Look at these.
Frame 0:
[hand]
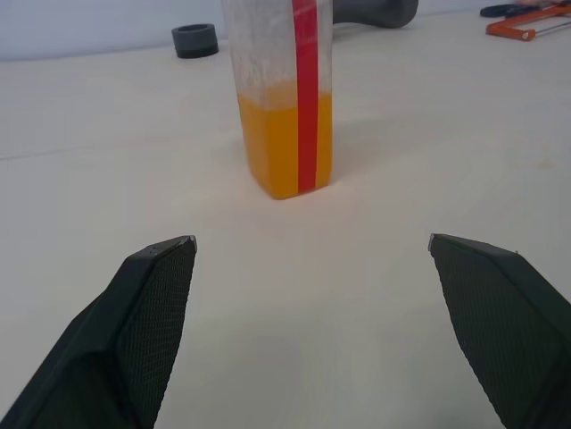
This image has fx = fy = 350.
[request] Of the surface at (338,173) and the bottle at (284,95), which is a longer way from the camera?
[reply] The surface at (338,173)
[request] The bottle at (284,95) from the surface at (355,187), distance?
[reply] About 7.7 centimetres
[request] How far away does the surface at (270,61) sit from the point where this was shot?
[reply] About 17.4 centimetres
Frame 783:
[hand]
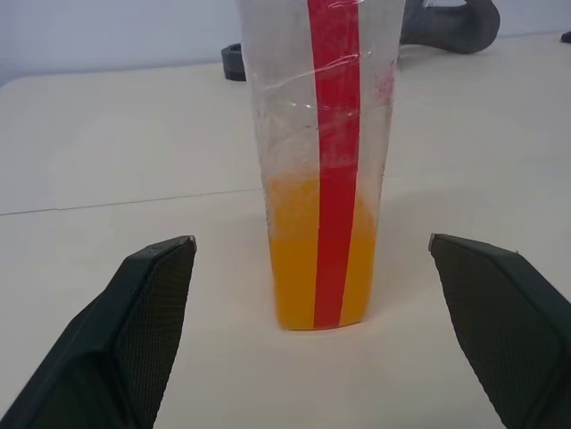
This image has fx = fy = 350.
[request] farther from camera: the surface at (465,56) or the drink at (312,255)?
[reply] The surface at (465,56)
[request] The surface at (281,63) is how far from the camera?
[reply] About 10.6 centimetres
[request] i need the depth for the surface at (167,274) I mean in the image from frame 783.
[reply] About 8.0 centimetres
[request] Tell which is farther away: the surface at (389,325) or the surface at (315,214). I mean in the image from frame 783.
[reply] The surface at (389,325)
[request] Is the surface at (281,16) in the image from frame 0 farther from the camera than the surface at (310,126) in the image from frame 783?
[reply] Yes
